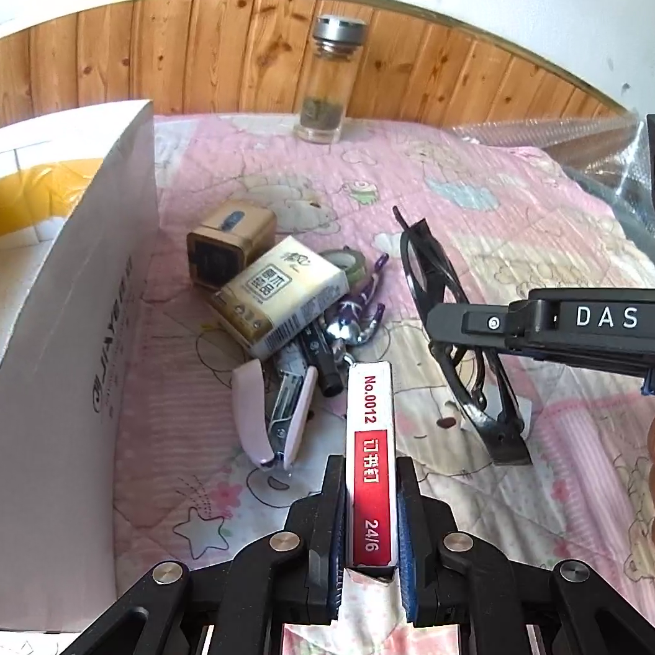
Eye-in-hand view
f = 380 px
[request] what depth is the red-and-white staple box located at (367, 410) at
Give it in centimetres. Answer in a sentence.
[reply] Seen from the camera, the red-and-white staple box located at (367, 410) lies at a depth of 11.7 cm.
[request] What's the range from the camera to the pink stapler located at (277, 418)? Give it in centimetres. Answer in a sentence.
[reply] The pink stapler located at (277, 418) sits 19.3 cm from the camera.
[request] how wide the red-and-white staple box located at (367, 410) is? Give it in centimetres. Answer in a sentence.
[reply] The breadth of the red-and-white staple box located at (367, 410) is about 1.4 cm.
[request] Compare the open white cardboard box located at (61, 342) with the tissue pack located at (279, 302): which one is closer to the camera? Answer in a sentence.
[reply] Of the open white cardboard box located at (61, 342) and the tissue pack located at (279, 302), the lower depth value goes to the open white cardboard box.
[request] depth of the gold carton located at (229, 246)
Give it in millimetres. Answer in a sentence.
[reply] The depth of the gold carton located at (229, 246) is 227 mm.
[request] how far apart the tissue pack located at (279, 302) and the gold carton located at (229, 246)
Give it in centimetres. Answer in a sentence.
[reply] The real-world distance between the tissue pack located at (279, 302) and the gold carton located at (229, 246) is approximately 5.5 cm.
